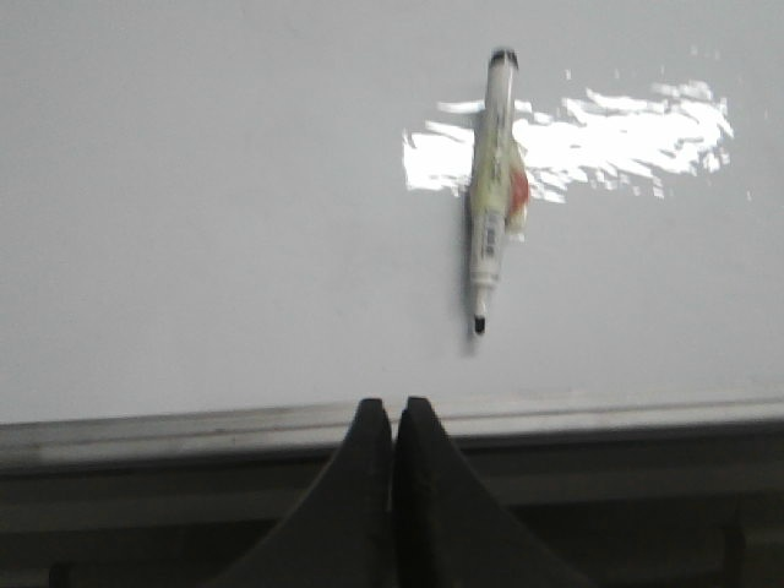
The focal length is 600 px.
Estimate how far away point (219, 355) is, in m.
0.289
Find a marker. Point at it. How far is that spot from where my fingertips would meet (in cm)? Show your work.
Where the fingertips would meet: pixel (390, 441), depth ≈ 11.6 cm
Marker: pixel (491, 183), depth ≈ 28.8 cm
Forward = object depth − fingertip depth = 28.8 − 11.6 = 17.2 cm
Right of the fingertips ≈ 4.7 cm
Down from the fingertips ≈ -7.4 cm
Distance = √(forward² + right² + down²) = √(17.2² + 4.7² + (-7.4)²) = 19.3 cm
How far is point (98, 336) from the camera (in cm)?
29.1
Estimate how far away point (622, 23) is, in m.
0.343
